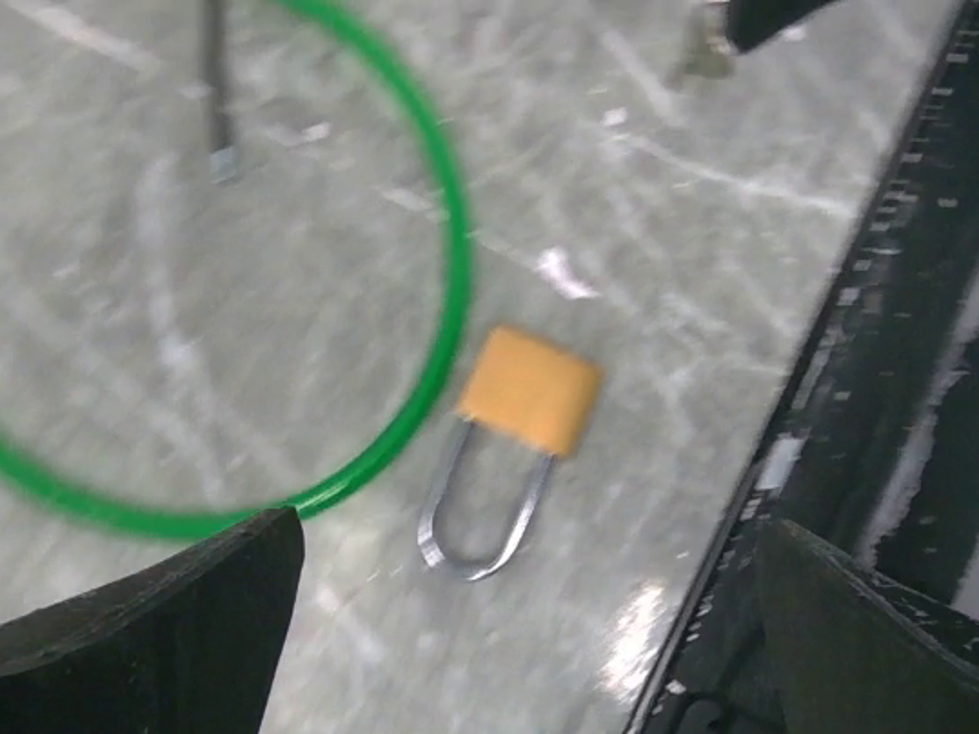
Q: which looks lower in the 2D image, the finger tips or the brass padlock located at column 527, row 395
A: The finger tips.
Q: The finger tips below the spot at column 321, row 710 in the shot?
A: No.
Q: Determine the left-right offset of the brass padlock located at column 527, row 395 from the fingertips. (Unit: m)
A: 0.01 m left.
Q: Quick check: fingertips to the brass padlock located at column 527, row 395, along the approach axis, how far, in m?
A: 0.16 m.
